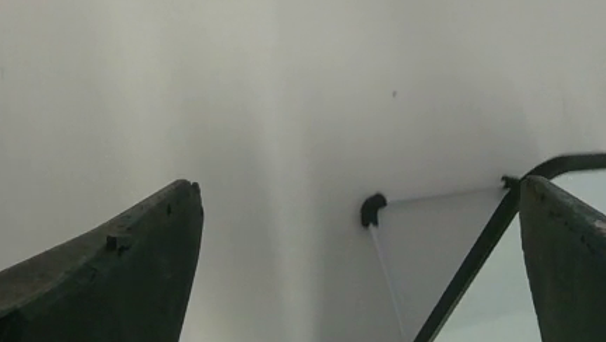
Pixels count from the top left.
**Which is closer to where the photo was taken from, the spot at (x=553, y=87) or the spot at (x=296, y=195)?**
the spot at (x=296, y=195)

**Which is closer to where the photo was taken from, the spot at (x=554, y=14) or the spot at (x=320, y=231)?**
the spot at (x=320, y=231)

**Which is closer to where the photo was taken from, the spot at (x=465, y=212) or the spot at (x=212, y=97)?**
the spot at (x=212, y=97)

